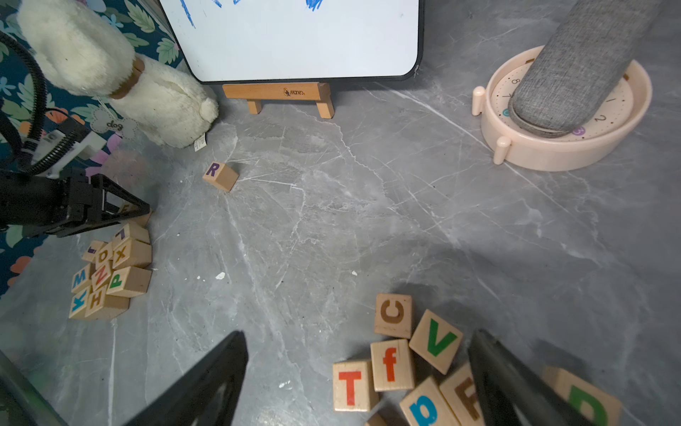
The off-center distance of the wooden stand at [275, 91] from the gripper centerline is eleven centimetres left.
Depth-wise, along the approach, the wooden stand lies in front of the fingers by thirty-two centimetres.
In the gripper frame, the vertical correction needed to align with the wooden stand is eight centimetres up.
